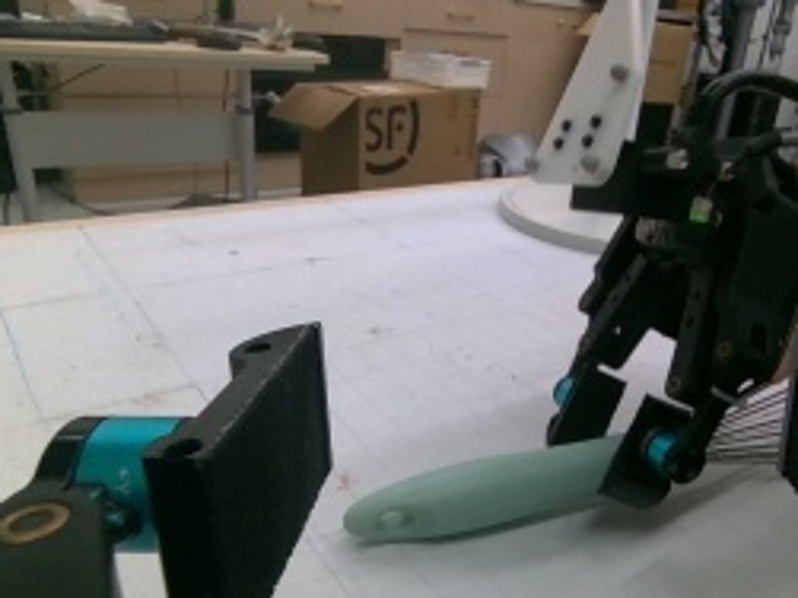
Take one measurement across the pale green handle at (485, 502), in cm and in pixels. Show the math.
Real size ≈ 2.3 cm
Edge pixels: (477, 462), (490, 525)
Size in the image = sqrt((490 - 477)^2 + (525 - 462)^2) = 64 px
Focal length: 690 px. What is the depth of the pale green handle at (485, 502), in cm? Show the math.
Distance = focal length * real size / size in the image = 690 * 2.3 / 64 = 24.8 cm
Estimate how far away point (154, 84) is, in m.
2.127
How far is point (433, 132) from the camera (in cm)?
211.2
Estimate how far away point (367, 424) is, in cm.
31.2
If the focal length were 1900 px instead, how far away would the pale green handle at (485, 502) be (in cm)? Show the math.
Distance = focal length * real size / size in the image = 1900 * 2.3 / 64 = 68.3 cm
